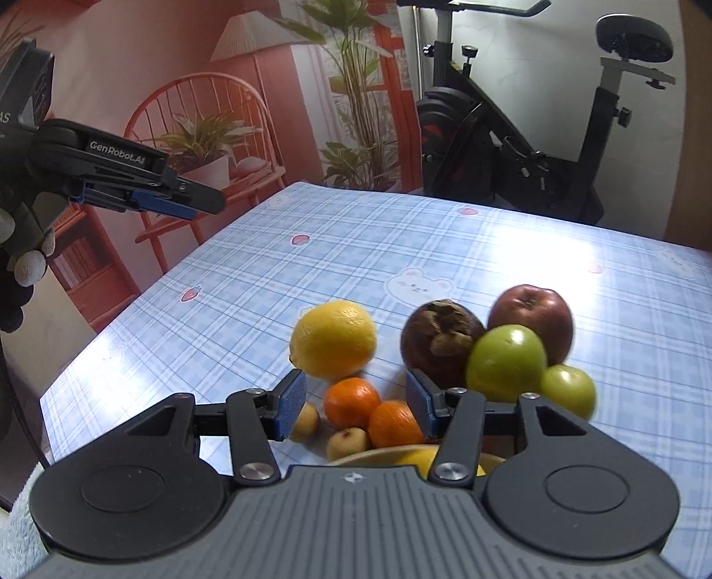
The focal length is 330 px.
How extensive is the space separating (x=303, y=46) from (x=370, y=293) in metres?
0.783

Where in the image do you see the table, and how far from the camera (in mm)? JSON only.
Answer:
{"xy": [445, 250], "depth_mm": 337}

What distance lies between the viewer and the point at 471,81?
84.6cm

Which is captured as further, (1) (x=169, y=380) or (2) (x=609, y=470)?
(1) (x=169, y=380)

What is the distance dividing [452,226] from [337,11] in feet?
2.606

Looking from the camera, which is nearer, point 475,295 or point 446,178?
point 475,295

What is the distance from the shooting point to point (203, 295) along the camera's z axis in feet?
1.203

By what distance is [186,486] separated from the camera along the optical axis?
4.8 centimetres

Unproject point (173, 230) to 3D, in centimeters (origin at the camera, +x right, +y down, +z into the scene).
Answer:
(-46.2, -16.6, 77.2)

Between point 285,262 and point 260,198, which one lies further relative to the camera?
point 260,198

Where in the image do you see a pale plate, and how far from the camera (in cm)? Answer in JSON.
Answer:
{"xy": [378, 454], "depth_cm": 15.7}

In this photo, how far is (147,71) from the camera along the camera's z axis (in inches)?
21.29

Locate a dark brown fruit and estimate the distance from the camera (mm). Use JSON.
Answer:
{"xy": [438, 341], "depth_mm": 184}

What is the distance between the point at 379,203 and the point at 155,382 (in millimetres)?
359

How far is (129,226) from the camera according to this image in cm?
69.6

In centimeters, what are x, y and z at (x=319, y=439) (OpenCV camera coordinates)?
(-2.1, 9.4, 20.4)

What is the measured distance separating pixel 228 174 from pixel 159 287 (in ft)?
1.594

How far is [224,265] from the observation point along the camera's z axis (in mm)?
410

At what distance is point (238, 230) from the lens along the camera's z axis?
485mm

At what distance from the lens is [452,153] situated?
1029 mm

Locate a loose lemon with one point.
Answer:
[333,339]

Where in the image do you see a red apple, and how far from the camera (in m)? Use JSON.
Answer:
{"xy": [532, 319], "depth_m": 0.177}
